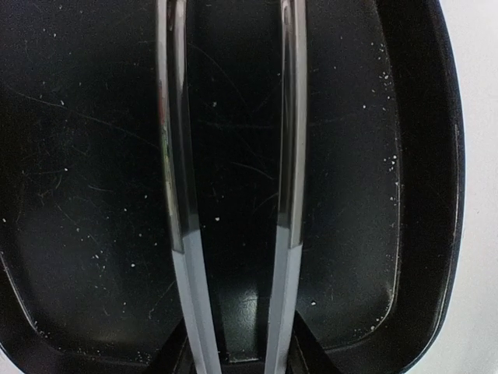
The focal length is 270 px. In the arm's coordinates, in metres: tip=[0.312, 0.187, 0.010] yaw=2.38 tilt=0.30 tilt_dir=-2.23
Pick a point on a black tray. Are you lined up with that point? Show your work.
Black tray: at (90, 305)
Going straight down, the gripper lands at: (242, 303)
Offset right in the picture ≈ -0.076 m
Offset up in the picture ≈ -0.009 m
Picture right, in the arm's axes = (cos(yaw), sin(yaw)) = (cos(2.38), sin(2.38)) = (-0.724, 0.690)
Picture up, in the arm's axes = (-sin(yaw), cos(yaw)) = (-0.690, -0.724)
Move = offset right × picture right + offset up × picture up = -0.076 × (-0.724, 0.690) + (-0.009) × (-0.690, -0.724) = (0.061, -0.046) m
Goal = tip + move = (0.312, 0.187) + (0.061, -0.046) = (0.373, 0.141) m
Distance to move = √(0.061² + (-0.046)²) = 0.076 m
Lined up (within 0.02 m)? 0.076 ≥ 0.02, so no
